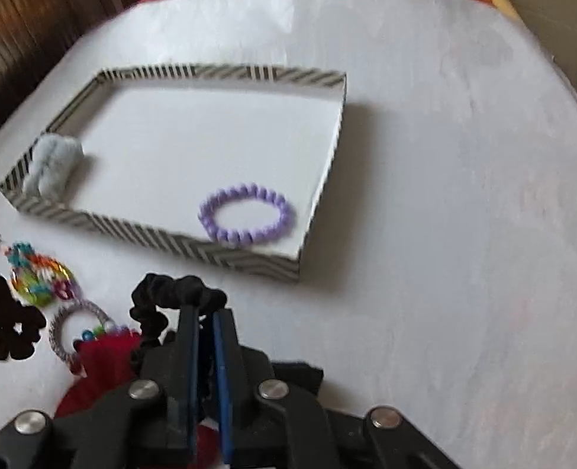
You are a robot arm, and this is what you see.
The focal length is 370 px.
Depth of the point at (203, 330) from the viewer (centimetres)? 12cm.
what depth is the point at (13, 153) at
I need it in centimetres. 38cm.
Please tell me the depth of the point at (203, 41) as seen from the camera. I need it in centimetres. 43cm.
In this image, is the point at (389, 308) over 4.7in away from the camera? Yep.
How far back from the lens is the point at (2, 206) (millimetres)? 323mm.
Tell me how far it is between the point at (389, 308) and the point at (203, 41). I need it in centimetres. 40cm.
